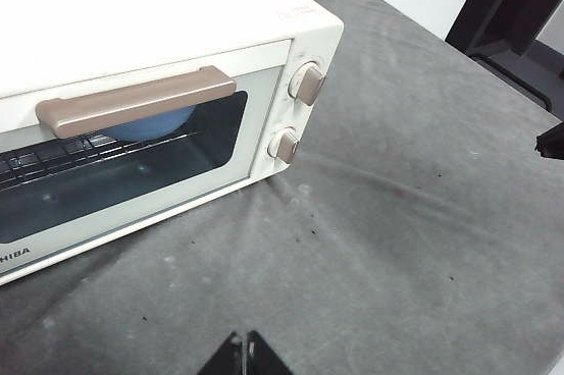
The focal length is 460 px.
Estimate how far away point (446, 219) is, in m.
0.60
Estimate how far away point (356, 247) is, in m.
0.53
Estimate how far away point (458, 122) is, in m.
0.77
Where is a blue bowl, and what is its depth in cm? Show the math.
Pixel: (157, 126)
Opposite edges: (112, 138), (189, 118)
Size in the image = sqrt((189 - 112)^2 + (138 - 118)^2) = 80 px
True size: about 6.4 cm
Depth = focal length * true size / size in the image = 460 * 6.4 / 80 = 36.8 cm
